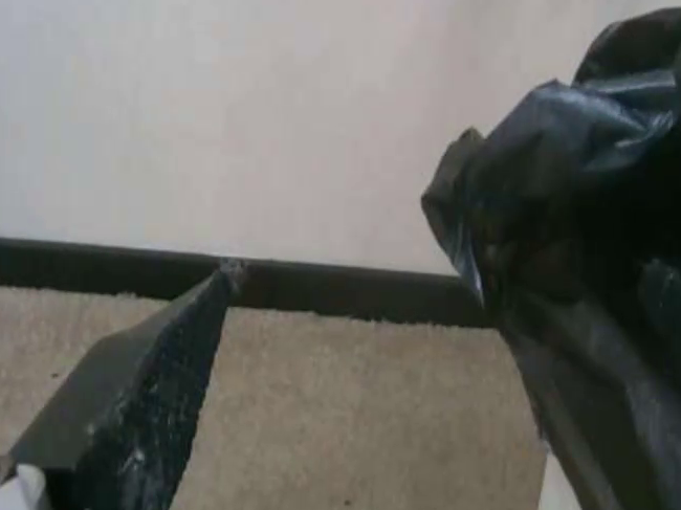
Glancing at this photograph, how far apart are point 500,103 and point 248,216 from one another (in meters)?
0.300

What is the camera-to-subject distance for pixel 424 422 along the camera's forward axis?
0.546 metres

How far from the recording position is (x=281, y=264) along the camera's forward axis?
0.627 m

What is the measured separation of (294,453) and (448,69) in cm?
32.9

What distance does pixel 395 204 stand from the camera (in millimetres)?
583

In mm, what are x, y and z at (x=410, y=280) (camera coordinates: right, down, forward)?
(86, 23, 617)

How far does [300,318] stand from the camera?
2.094 feet

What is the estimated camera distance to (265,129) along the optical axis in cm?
56.1

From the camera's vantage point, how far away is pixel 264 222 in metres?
0.611

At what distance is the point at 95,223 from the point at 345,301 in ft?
1.000

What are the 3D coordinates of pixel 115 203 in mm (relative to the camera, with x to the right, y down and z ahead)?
(-260, -45, 623)

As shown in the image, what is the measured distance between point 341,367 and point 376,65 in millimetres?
255

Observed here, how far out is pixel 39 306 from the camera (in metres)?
0.650

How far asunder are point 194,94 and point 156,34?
0.184 feet

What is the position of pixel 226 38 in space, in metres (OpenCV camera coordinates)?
(-0.113, -0.164, 0.523)

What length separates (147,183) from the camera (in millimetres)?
607

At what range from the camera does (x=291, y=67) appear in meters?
0.528

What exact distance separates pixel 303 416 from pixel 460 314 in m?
0.214
